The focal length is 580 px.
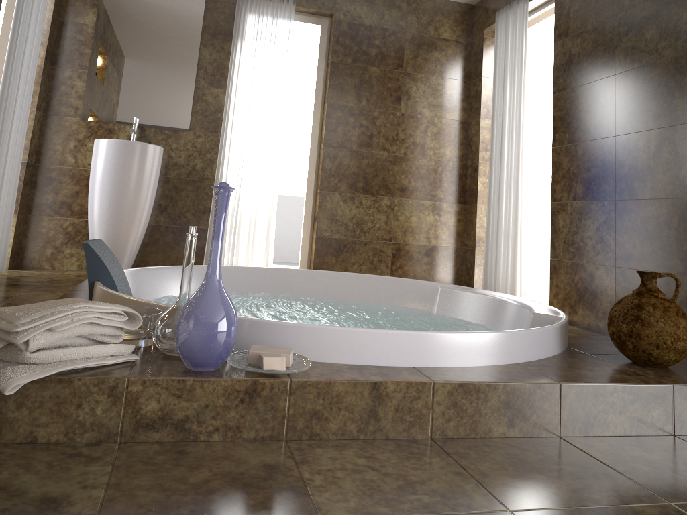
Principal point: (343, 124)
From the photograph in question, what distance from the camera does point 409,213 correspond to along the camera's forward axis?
476 centimetres

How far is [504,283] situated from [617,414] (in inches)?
106

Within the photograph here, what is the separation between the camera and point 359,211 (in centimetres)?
465

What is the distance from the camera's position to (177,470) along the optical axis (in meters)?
1.05

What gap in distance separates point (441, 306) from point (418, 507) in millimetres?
1852

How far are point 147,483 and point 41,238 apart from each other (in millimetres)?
3529

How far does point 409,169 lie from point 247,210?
4.49 ft

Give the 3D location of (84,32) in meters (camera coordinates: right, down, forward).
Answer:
(-1.93, -0.68, 4.31)

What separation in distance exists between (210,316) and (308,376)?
26cm

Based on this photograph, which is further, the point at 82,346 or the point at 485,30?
the point at 485,30

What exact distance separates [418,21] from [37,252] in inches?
136

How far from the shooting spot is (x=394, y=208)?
4729 millimetres

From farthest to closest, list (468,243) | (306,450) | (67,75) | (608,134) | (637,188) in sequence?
(468,243) → (67,75) → (608,134) → (637,188) → (306,450)

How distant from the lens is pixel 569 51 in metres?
3.76

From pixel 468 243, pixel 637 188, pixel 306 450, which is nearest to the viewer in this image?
pixel 306 450

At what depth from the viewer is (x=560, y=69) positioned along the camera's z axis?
3827 mm

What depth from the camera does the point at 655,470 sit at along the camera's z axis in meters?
1.23

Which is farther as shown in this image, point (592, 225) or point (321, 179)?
point (321, 179)

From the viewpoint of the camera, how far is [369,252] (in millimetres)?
4622

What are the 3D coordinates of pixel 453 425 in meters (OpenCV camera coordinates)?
(0.25, 0.69, 1.33)

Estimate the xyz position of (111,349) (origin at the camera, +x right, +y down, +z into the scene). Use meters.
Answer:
(-0.49, 0.48, 1.23)

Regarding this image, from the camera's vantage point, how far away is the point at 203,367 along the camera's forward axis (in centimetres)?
125

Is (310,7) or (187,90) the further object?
(310,7)
